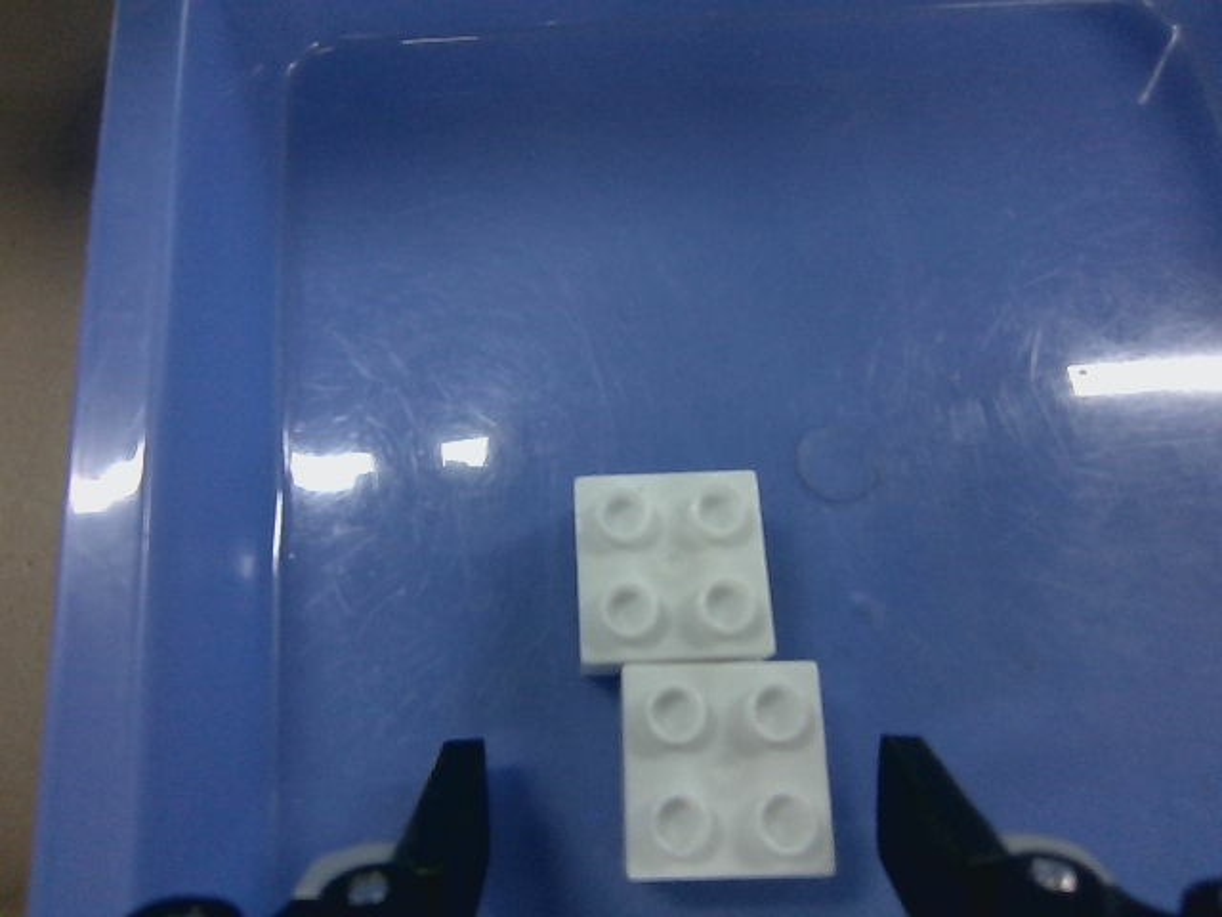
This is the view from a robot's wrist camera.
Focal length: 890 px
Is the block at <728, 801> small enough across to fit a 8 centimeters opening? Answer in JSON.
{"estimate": true}

